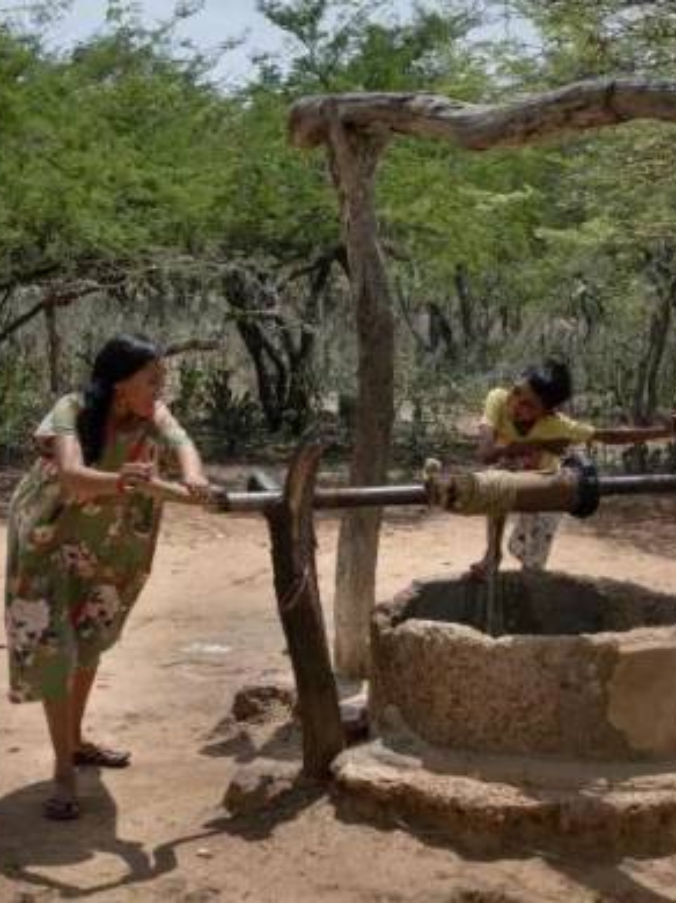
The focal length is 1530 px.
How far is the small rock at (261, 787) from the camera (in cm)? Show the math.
Opposite edges: (222, 796), (300, 773)
Physical size ≈ 23.1 cm
Size in pixels = √((300 - 222)² + (796 - 773)²) = 81 px
Depth = focal length · physical size / size in pixels = 1530 · 23.1 / 81 = 436.3 cm
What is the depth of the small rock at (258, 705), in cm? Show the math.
Opposite edges: (230, 705), (294, 695)
Physical size ≈ 22.8 cm
Size in pixels = √((294 - 230)² + (705 - 695)²) = 65 px
Depth = focal length · physical size / size in pixels = 1530 · 22.8 / 65 = 536.7 cm
